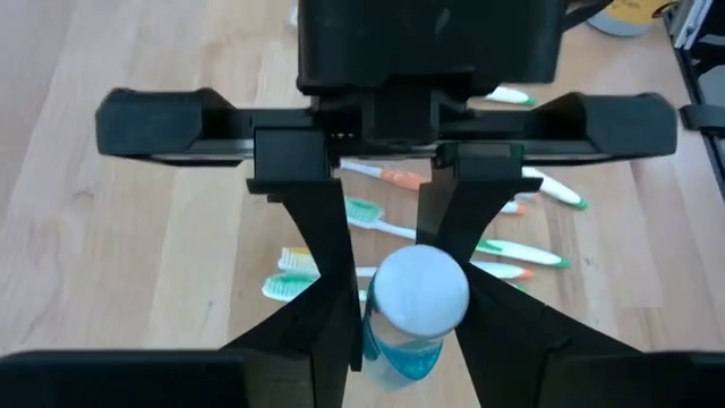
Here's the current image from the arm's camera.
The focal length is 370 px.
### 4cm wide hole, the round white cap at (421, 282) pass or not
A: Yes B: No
A: Yes

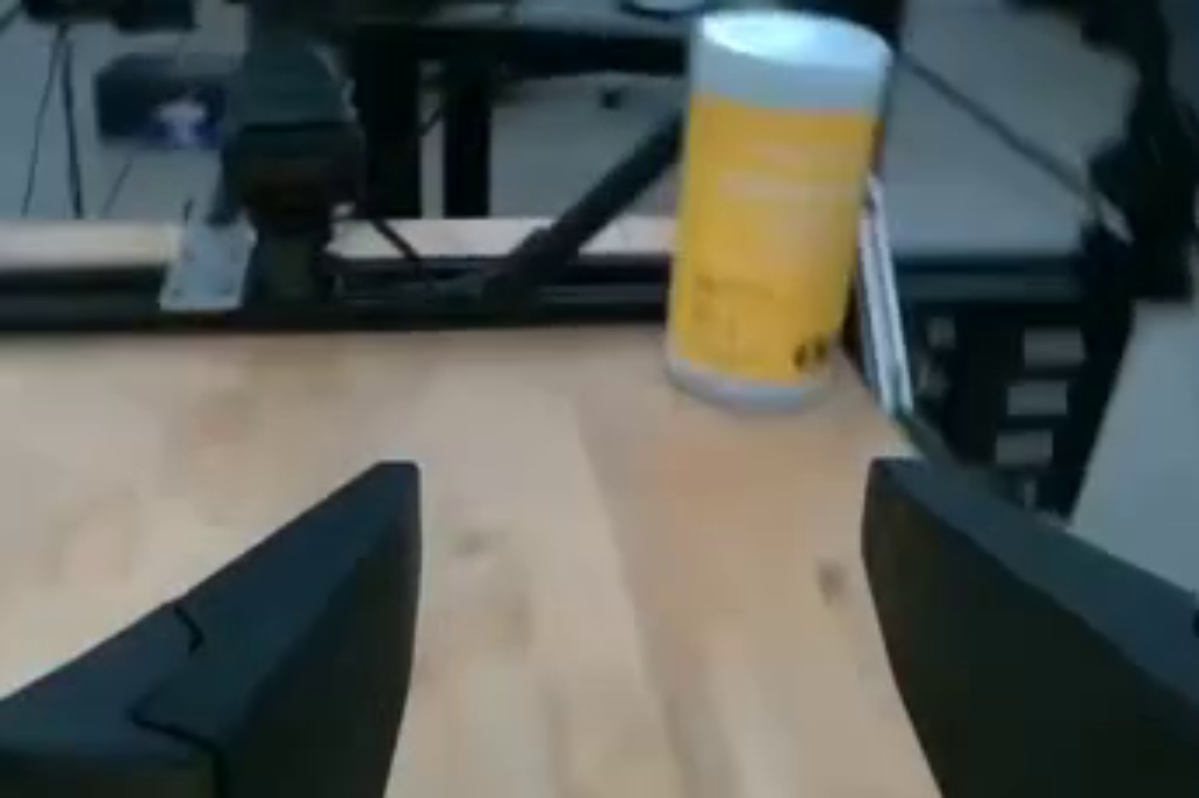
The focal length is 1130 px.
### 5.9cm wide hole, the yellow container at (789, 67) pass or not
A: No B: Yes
A: No

